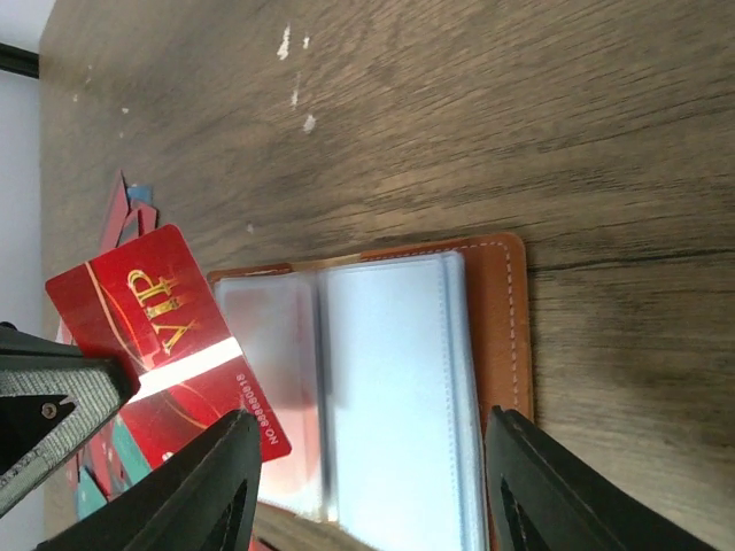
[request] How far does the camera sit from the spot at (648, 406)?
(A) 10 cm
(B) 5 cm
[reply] (A) 10 cm
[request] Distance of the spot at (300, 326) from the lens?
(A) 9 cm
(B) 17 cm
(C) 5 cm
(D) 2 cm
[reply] (B) 17 cm
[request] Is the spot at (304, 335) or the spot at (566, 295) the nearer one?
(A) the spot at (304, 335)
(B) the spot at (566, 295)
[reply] (B) the spot at (566, 295)
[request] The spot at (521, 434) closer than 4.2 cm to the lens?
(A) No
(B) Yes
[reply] (A) No
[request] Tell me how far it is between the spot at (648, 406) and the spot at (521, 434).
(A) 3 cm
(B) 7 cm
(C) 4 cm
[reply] (C) 4 cm
